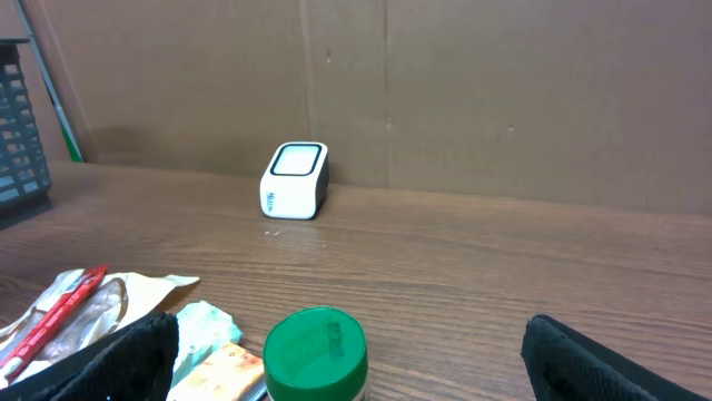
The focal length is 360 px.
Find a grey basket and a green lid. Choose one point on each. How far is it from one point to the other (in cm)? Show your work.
Grey basket: at (26, 183), depth ≈ 60.2 cm
Green lid: at (315, 357), depth ≈ 22.0 cm
Gap across the image ≈ 54.1 cm
Depth gap = 60.2 - 22.0 = 38.2 cm
Distance = √(gap across the image² + depth gap²) = √(54.1² + 38.2²) = 66.2 cm
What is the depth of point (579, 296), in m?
0.37
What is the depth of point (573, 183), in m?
0.55
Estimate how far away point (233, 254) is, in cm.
47.9
